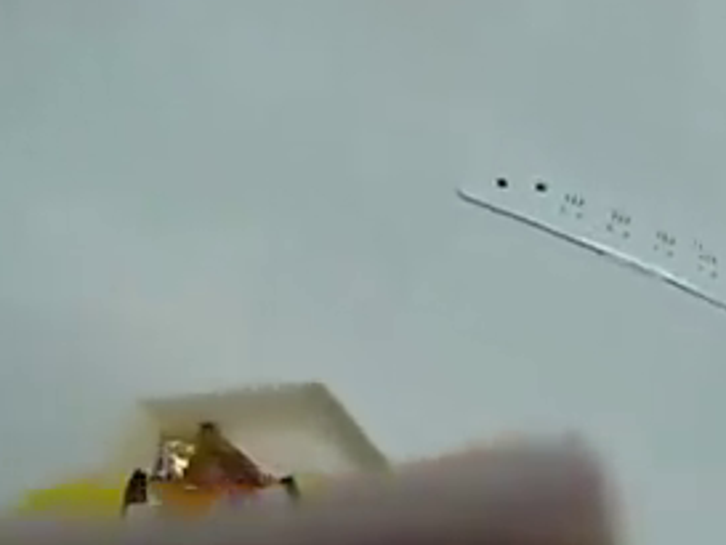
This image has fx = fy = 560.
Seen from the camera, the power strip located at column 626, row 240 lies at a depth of 405 millimetres.
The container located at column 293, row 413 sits 323 millimetres from the camera.
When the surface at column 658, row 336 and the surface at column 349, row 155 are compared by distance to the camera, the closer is the surface at column 658, row 336.
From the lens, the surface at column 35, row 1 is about 751 millimetres away.
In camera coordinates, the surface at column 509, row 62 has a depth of 538 millimetres.
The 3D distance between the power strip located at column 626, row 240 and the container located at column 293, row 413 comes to 278 millimetres.
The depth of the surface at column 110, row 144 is 507 millimetres.
